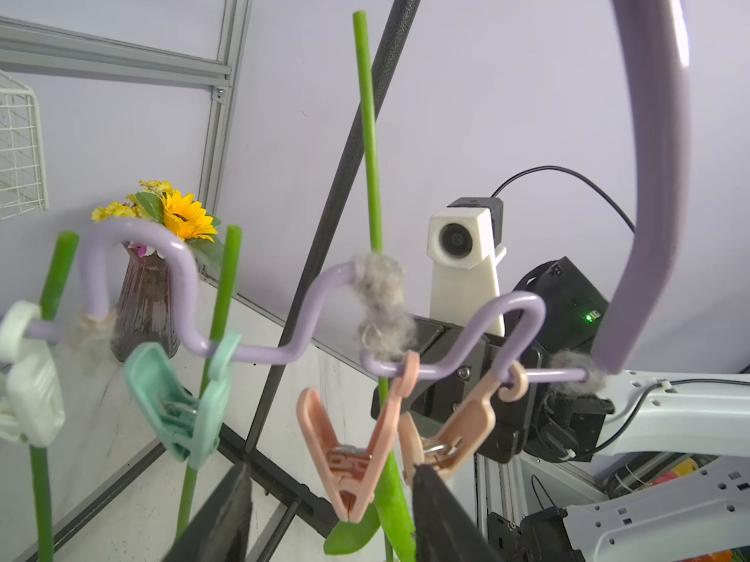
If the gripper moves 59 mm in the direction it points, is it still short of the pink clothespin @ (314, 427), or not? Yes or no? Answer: no
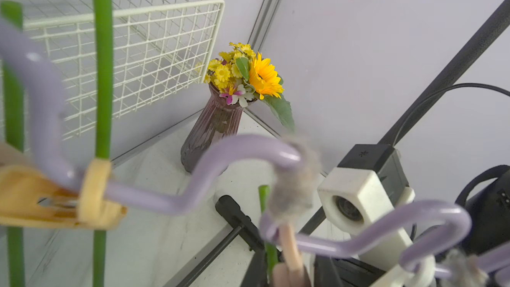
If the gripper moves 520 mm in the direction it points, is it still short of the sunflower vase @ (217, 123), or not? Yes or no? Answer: no
